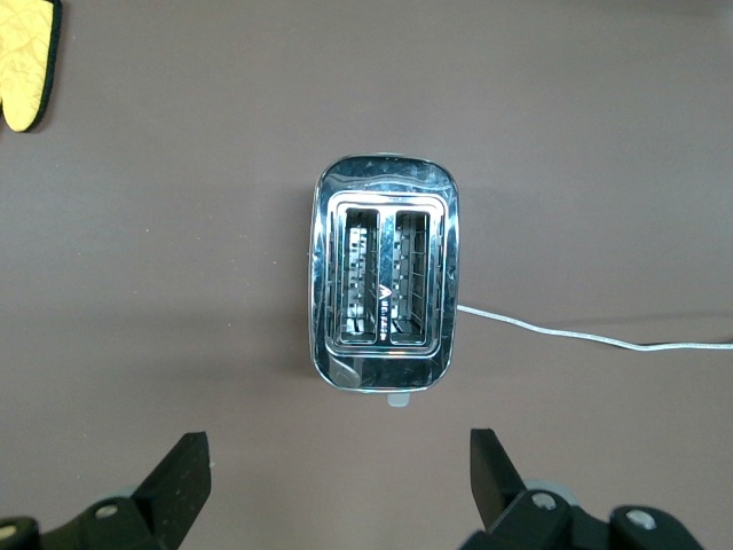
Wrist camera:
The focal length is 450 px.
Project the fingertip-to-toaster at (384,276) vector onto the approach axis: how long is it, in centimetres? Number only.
29.6
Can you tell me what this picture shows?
A shiny two-slot toaster with a white cord sits on a plain grey-brown surface, with part of a yellow dark-edged item in the top left corner and black gripper parts at the bottom.
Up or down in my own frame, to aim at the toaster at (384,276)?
up
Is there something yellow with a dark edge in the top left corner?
Yes, there is
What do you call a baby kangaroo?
A joey
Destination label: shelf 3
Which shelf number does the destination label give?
Shelf 3
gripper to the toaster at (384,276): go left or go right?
right
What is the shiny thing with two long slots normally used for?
Toasting bread
